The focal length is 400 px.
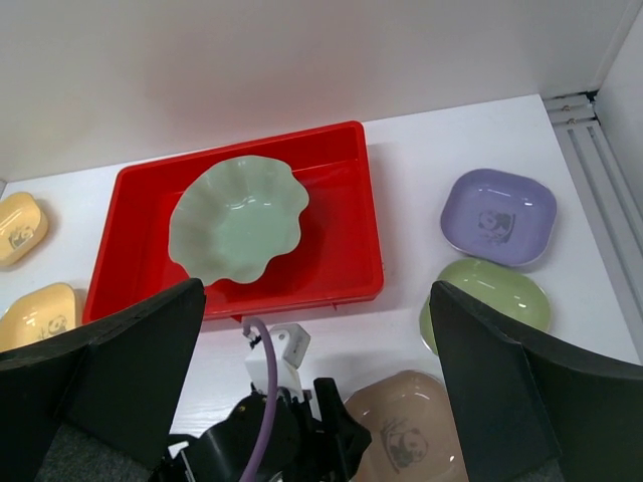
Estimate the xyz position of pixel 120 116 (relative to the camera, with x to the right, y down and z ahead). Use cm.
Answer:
(-37.3, -21.5, 69.3)

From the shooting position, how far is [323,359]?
0.538 m

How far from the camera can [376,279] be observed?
0.495 m

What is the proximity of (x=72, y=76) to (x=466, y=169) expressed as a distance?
25.25 inches

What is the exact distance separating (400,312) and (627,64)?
1.639 ft

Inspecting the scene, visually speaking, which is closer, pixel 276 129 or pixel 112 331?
pixel 112 331

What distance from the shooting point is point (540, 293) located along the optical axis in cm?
49.0

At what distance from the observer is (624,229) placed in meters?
0.547

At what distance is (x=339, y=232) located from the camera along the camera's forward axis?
62.1 centimetres

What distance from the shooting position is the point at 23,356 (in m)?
0.075

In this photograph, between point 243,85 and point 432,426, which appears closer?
point 432,426

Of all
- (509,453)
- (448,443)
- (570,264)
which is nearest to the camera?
(509,453)

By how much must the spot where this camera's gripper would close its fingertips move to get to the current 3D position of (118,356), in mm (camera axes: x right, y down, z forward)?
(-43, 8, -59)

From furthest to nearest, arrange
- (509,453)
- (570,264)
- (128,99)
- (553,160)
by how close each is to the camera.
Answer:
(128,99) → (553,160) → (570,264) → (509,453)

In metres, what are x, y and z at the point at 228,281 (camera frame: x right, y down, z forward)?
(-0.161, 0.069, 0.623)

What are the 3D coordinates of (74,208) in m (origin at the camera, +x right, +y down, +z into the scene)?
(-0.507, -0.059, 0.774)

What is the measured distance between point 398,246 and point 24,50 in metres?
0.624

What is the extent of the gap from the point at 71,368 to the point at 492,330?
3.54 inches

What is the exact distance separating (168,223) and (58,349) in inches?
26.37

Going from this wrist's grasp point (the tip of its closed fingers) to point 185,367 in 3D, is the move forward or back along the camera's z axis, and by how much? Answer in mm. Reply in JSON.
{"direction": "back", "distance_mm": 18}

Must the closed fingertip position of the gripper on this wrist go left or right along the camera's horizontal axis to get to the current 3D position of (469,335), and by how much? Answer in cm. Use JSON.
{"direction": "right", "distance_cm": 4.4}

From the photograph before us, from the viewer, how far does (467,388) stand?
0.356ft

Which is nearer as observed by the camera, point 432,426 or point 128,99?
point 432,426

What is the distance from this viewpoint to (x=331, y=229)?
0.628 meters

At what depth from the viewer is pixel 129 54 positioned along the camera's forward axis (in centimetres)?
58.4

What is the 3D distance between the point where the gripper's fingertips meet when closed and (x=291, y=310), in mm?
441
